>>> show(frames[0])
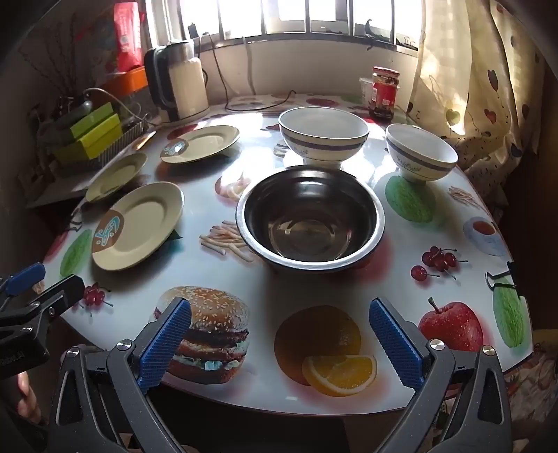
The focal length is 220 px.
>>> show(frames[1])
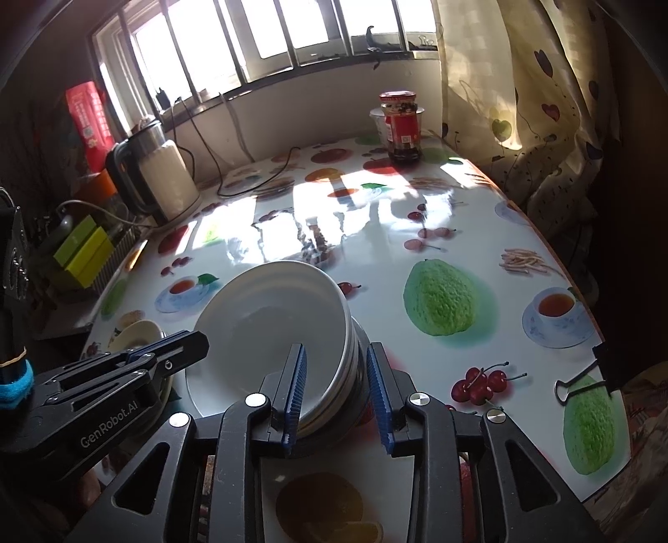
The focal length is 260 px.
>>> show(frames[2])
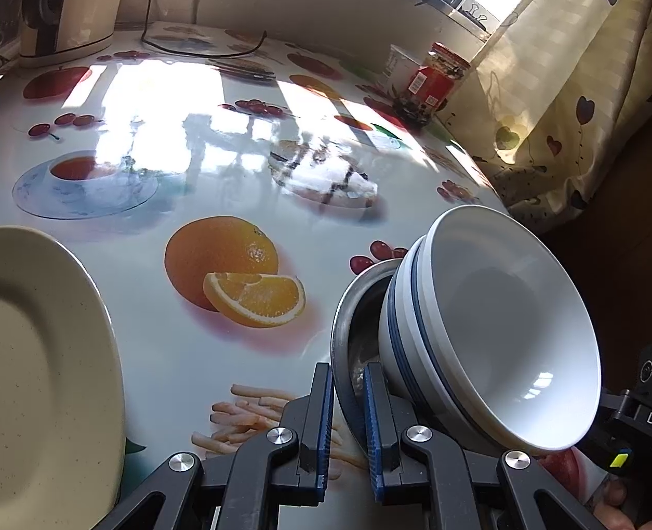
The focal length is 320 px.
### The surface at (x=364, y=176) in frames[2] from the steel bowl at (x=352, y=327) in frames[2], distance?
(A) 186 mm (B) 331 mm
A

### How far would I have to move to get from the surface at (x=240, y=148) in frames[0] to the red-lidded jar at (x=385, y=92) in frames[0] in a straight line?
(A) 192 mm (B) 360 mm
B

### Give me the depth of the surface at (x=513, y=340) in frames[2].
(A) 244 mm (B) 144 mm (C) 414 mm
B

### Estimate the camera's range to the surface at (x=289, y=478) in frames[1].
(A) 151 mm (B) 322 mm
A

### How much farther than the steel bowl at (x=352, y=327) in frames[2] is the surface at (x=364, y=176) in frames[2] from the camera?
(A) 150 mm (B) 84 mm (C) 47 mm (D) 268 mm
A

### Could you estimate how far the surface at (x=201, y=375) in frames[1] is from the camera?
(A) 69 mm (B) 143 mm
B

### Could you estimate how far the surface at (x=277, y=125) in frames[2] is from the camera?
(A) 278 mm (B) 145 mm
A

